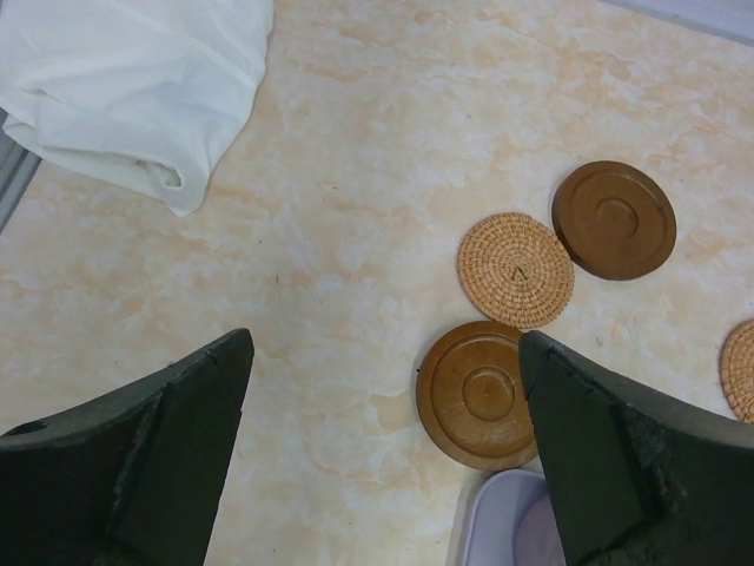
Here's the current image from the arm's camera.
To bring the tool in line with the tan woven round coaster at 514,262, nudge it right.
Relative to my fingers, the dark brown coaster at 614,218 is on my right.
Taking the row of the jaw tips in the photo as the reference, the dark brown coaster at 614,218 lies above it.
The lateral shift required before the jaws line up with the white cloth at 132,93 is 20.5 cm to the left.
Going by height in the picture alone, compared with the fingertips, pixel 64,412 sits lower.
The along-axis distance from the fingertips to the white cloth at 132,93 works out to 26.9 cm.
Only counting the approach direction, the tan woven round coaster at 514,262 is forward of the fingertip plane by 17.7 cm.
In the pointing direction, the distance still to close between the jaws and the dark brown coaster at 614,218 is 22.1 cm.
